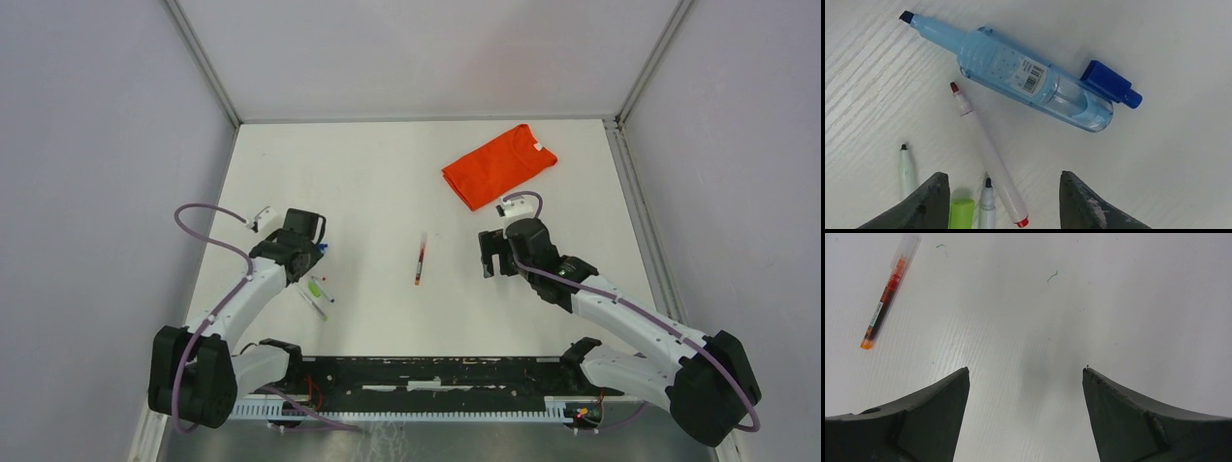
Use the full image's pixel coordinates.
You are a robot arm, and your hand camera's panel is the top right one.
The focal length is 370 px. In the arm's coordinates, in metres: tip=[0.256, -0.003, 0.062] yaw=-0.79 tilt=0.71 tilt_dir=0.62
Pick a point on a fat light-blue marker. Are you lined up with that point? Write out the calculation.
Fat light-blue marker: pixel (1017, 73)
Going straight down, the gripper lands at: (992, 153)
Gap right in the picture ≈ 0.013 m
Gap up in the picture ≈ 0.042 m
Picture right, in the arm's axes = (cos(yaw), sin(yaw)) = (cos(-0.79), sin(-0.79)) = (0.704, -0.710)
Picture up, in the arm's axes = (-sin(yaw), cos(yaw)) = (0.710, 0.704)
Move = gap right × picture right + gap up × picture up = 0.013 × (0.704, -0.710) + 0.042 × (0.710, 0.704) = (0.039, 0.020) m
New position = tip + move = (0.256, -0.003) + (0.039, 0.020) = (0.295, 0.017) m
Distance to move = √(0.039² + 0.020²) = 0.044 m
Lined up (within 0.02 m)? 0.044 ≥ 0.02, so no
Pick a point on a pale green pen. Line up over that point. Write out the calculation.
Pale green pen: pixel (908, 171)
Going straight down, the gripper lands at: (992, 153)
Gap right in the picture ≈ -0.044 m
Gap up in the picture ≈ -0.009 m
Picture right, in the arm's axes = (cos(yaw), sin(yaw)) = (cos(-0.79), sin(-0.79)) = (0.704, -0.710)
Picture up, in the arm's axes = (-sin(yaw), cos(yaw)) = (0.710, 0.704)
Move = gap right × picture right + gap up × picture up = -0.044 × (0.704, -0.710) + (-0.009) × (0.710, 0.704) = (-0.037, 0.025) m
New position = tip + move = (0.256, -0.003) + (-0.037, 0.025) = (0.219, 0.022) m
Distance to move = √((-0.037)² + 0.025²) = 0.045 m
Lined up to begin with (within 0.02 m)? 0.045 ≥ 0.02, so no
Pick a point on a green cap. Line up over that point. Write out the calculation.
Green cap: pixel (959, 222)
Going straight down, the gripper lands at: (992, 153)
Gap right in the picture ≈ -0.018 m
Gap up in the picture ≈ -0.037 m
Picture right, in the arm's axes = (cos(yaw), sin(yaw)) = (cos(-0.79), sin(-0.79)) = (0.704, -0.710)
Picture up, in the arm's axes = (-sin(yaw), cos(yaw)) = (0.710, 0.704)
Move = gap right × picture right + gap up × picture up = -0.018 × (0.704, -0.710) + (-0.037) × (0.710, 0.704) = (-0.039, -0.013) m
New position = tip + move = (0.256, -0.003) + (-0.039, -0.013) = (0.217, -0.016) m
Distance to move = √((-0.039)² + (-0.013)²) = 0.041 m
Lined up to begin with (within 0.02 m)? 0.041 ≥ 0.02, so no
